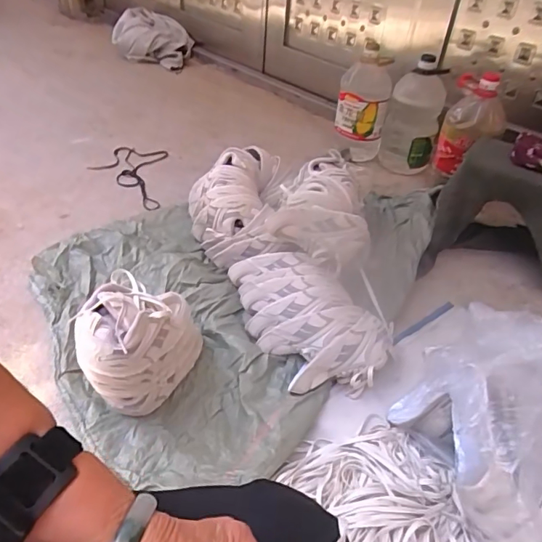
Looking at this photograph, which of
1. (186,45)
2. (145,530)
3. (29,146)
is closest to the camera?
(145,530)

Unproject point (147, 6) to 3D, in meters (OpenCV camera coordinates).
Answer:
(-0.660, -1.415, 2.503)

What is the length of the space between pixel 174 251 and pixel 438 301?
25.06 inches

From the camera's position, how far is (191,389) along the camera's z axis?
867 mm

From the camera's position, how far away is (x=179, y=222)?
48.94 inches

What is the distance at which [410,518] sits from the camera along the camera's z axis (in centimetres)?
63.3

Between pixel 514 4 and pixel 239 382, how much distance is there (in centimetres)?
125.7

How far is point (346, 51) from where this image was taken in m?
1.913

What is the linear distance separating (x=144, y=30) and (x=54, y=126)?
770 mm

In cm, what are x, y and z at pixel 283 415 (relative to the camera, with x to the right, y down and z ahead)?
(2.2, 24.7, 79.5)

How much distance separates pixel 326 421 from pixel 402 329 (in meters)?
0.278

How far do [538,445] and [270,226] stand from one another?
596 mm

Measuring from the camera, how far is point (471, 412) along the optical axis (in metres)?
0.637

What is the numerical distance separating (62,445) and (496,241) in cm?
121.7

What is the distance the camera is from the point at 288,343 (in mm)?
886

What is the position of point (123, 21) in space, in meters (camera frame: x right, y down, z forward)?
(-0.750, -1.266, 2.370)

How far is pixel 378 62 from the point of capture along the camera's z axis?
1.419 metres

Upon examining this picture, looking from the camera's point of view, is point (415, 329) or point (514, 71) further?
point (514, 71)

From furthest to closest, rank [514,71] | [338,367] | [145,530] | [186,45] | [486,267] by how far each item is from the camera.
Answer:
[186,45] > [514,71] > [486,267] > [338,367] > [145,530]

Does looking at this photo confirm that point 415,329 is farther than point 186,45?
No

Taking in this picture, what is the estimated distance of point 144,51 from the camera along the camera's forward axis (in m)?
2.216

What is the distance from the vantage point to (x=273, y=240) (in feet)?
3.318
